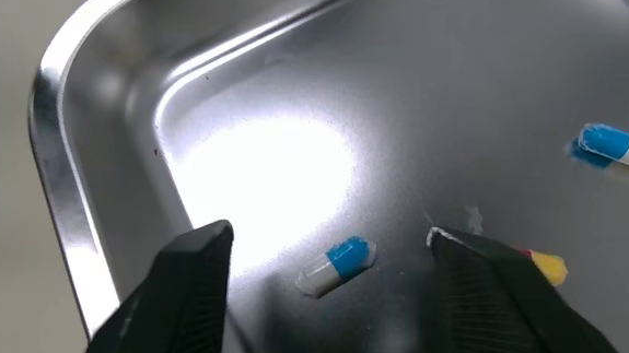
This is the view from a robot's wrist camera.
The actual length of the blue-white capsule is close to 2.5 cm.
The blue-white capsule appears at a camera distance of 12.2 cm.
